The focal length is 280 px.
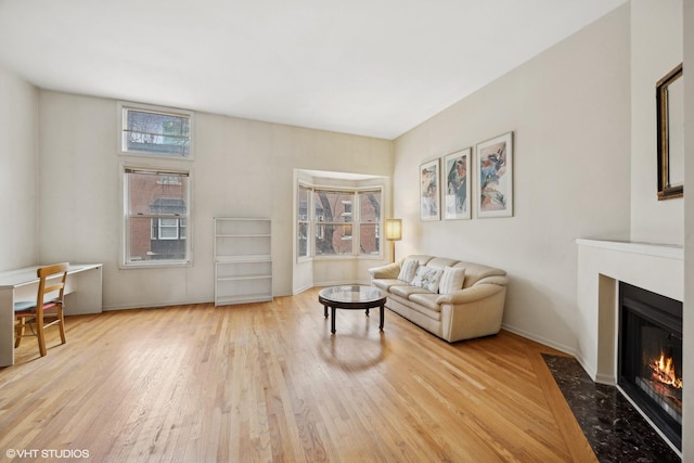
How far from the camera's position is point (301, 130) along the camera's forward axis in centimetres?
563

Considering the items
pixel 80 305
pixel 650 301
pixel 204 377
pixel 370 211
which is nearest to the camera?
pixel 650 301

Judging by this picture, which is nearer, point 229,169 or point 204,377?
point 204,377

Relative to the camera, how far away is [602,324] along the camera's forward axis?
240 centimetres

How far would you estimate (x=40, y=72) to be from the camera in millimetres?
3699

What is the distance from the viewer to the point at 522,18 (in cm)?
269

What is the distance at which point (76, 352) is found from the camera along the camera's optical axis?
2955mm

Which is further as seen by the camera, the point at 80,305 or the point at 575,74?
the point at 80,305

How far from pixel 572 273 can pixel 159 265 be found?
5.75m

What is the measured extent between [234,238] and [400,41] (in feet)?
13.2

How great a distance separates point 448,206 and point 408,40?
253cm

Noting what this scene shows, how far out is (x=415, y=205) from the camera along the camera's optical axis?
5562mm

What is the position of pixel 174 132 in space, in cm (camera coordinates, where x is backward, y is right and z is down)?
(-485, -297, -169)

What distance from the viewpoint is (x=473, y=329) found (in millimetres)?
3318

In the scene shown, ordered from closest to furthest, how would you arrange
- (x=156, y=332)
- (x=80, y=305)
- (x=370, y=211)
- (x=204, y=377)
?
(x=204, y=377)
(x=156, y=332)
(x=80, y=305)
(x=370, y=211)

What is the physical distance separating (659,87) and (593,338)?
6.71 ft

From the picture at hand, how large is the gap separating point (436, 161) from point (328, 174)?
7.48 ft

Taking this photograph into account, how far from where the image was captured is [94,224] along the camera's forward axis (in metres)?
4.42

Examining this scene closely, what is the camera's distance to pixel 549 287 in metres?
3.15

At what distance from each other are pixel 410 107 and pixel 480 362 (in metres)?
3.86

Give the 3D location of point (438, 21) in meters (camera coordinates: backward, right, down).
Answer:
(-2.71, 0.88, -2.02)

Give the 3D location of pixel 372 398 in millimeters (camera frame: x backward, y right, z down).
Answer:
(-2174, 196, 1286)

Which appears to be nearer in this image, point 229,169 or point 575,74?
point 575,74
